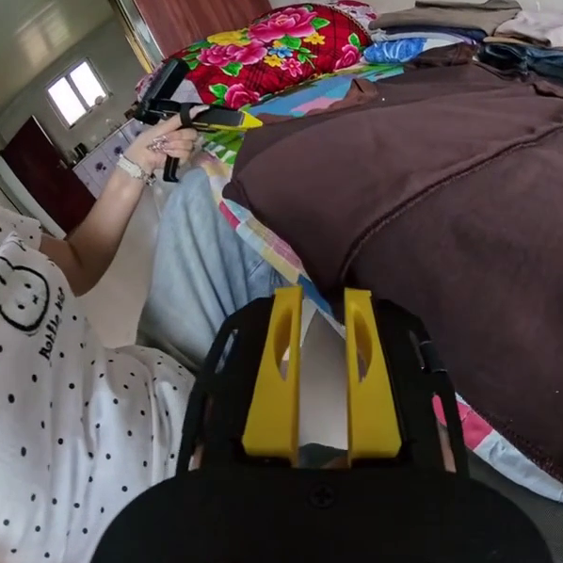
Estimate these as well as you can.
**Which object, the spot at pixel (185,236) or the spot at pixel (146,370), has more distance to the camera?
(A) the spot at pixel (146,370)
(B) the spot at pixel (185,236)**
B

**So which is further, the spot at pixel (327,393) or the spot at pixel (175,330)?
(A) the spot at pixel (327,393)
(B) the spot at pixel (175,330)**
A

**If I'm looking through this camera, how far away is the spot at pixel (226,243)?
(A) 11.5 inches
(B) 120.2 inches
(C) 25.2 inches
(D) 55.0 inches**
C

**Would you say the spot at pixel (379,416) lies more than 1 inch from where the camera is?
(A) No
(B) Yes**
B

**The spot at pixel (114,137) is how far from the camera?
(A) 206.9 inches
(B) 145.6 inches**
B

